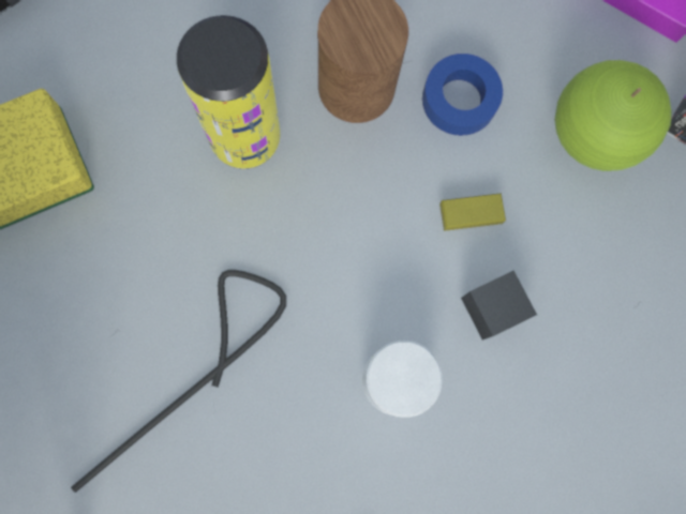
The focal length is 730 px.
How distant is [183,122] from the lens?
0.549 metres

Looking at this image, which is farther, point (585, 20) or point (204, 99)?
point (585, 20)

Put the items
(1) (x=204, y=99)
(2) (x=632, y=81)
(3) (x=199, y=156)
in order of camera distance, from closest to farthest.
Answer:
(1) (x=204, y=99) < (2) (x=632, y=81) < (3) (x=199, y=156)

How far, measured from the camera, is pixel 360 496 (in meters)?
0.502

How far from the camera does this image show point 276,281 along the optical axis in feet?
1.733

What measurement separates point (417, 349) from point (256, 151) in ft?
0.577

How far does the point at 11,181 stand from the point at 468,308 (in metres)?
0.329

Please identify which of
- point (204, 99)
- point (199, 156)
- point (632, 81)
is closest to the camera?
point (204, 99)

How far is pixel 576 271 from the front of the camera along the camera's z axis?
536 mm

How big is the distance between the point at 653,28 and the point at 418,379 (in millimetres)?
339

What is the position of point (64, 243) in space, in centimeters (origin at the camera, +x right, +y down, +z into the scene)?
(-20.1, -1.0, 52.9)

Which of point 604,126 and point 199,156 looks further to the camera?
point 199,156

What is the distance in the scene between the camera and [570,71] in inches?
22.29

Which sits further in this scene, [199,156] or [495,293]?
[199,156]

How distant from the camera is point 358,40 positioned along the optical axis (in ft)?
1.545

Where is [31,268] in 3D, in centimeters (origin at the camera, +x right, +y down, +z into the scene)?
(-22.3, 0.8, 52.4)

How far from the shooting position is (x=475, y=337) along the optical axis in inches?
20.66

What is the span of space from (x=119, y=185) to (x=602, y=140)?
34.4 cm

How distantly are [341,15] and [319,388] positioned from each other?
253 mm

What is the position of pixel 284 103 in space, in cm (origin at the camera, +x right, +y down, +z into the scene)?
(-4.4, -11.6, 55.4)

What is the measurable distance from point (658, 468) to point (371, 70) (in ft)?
1.110

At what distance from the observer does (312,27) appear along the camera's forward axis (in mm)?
566

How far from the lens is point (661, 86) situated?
49.7cm
